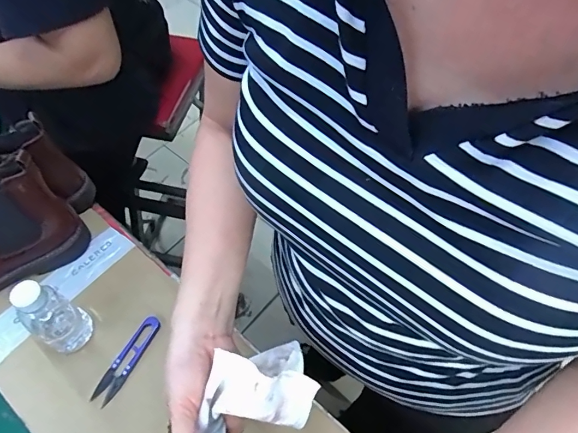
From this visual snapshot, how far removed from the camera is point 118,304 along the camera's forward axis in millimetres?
576

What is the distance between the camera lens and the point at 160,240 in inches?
57.24

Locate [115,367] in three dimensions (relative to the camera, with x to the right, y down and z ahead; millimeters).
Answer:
(-221, 193, 531)

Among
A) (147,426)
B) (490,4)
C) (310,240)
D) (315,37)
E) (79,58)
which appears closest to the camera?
(490,4)

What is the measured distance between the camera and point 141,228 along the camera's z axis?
1.403m

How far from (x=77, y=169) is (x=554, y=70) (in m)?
0.620

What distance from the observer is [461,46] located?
0.599 ft

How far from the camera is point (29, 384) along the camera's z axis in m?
0.514

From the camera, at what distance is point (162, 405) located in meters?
0.508

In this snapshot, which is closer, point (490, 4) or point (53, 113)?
point (490, 4)

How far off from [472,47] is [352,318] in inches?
8.59

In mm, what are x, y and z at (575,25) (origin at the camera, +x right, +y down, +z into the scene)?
(105, -70, 162)

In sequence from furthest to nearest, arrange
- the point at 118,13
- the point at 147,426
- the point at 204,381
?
the point at 118,13
the point at 147,426
the point at 204,381

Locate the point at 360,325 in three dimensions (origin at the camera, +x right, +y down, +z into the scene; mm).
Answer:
(56, 85, 335)

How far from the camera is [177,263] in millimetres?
1385

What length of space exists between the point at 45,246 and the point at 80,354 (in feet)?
0.506

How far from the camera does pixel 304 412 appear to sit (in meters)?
0.361

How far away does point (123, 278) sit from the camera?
603 millimetres

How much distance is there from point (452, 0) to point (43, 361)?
0.587 m

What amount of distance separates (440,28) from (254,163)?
5.93 inches

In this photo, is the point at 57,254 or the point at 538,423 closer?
the point at 538,423

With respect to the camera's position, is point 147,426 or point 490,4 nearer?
point 490,4

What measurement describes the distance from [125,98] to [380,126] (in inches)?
24.28
